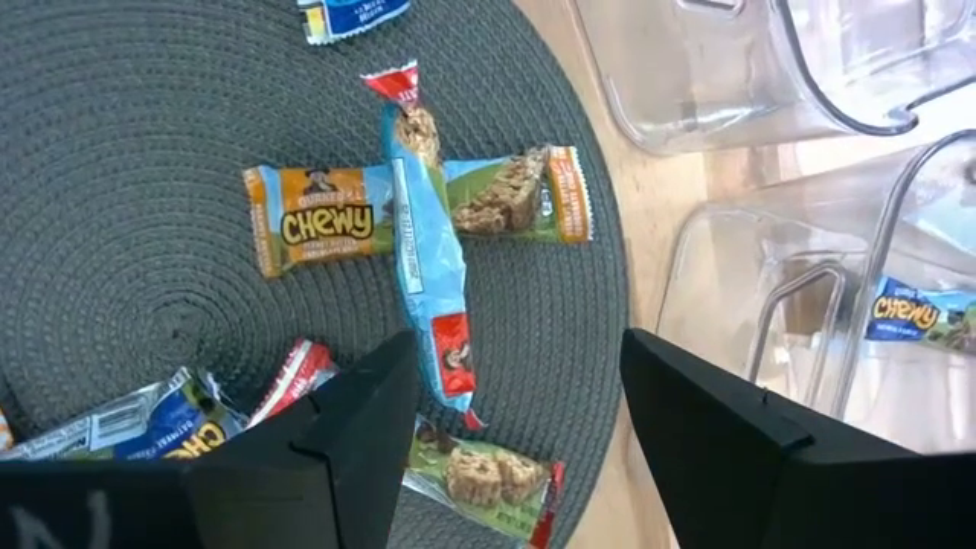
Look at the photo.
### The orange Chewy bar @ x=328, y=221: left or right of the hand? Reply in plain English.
To reach the orange Chewy bar @ x=328, y=221, the hand has to go left.

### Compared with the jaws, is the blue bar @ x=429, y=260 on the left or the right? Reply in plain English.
To line up with the blue bar @ x=429, y=260, the gripper must shift left.

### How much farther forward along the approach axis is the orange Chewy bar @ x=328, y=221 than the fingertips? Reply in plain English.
The fingertips would come level with the orange Chewy bar @ x=328, y=221 after a forward move of 0.082 metres.

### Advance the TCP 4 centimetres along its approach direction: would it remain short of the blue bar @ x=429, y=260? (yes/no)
yes

